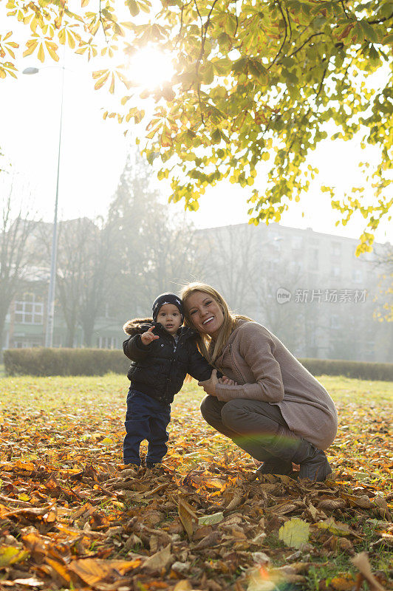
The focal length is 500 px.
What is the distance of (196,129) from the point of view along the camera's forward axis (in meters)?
4.40

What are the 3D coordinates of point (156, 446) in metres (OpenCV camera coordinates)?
(-0.31, 1.17, 3.84)

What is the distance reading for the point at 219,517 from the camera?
2.59 meters

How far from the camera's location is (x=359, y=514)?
2.80 m

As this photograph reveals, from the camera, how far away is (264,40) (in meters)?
3.56

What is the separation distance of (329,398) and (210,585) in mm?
1883

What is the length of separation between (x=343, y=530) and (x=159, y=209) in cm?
3234

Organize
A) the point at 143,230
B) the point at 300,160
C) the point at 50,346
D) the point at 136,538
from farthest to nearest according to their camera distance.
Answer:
the point at 143,230 → the point at 50,346 → the point at 300,160 → the point at 136,538

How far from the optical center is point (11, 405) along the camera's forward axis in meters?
8.26

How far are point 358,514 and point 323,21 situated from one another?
2.89 meters

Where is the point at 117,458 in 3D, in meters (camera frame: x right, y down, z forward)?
(-0.65, 1.35, 4.14)

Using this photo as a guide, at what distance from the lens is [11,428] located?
551cm

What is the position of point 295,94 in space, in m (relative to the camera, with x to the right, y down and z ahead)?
(0.72, -1.47, 3.65)

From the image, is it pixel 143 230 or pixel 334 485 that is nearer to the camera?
pixel 334 485

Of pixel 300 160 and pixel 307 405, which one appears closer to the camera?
pixel 307 405

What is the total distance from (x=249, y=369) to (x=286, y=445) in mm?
557

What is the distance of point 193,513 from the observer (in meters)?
2.57

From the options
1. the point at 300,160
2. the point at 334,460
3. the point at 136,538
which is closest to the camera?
the point at 136,538

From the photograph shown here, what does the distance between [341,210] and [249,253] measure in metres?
33.8

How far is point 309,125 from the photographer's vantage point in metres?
5.89

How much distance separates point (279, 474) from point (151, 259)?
1212 inches

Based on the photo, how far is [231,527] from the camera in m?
2.40

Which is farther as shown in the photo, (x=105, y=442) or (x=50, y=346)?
(x=50, y=346)
